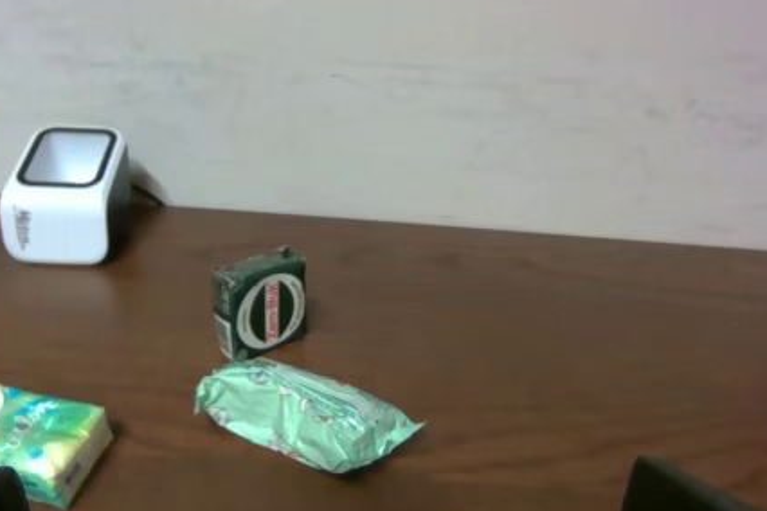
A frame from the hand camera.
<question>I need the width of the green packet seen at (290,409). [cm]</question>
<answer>4.6 cm</answer>
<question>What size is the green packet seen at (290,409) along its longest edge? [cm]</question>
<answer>11.0 cm</answer>
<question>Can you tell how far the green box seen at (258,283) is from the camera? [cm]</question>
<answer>37.1 cm</answer>
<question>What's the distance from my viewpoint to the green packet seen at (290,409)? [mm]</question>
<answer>310 mm</answer>
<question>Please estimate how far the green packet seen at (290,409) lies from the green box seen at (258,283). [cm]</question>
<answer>9.5 cm</answer>
